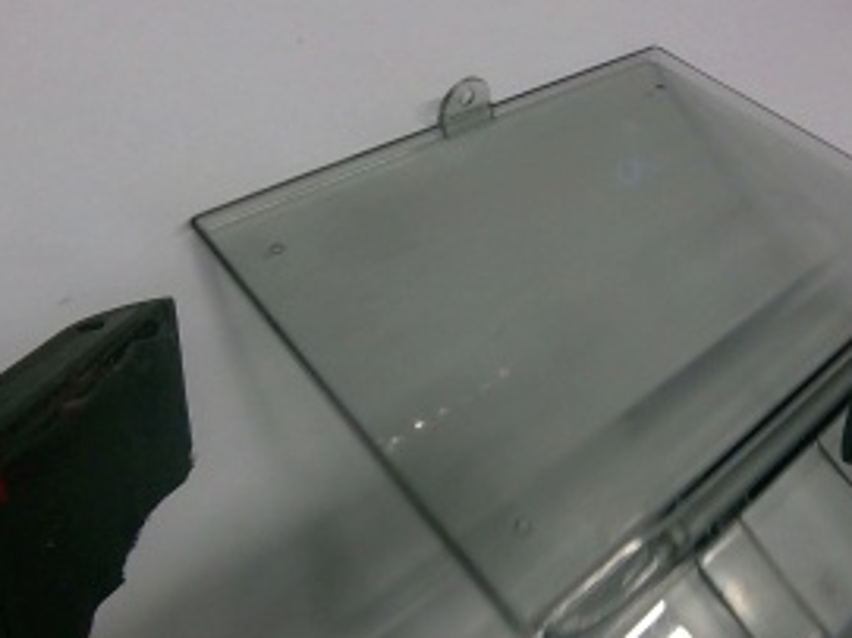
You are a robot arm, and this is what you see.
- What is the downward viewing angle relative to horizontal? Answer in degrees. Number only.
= 60
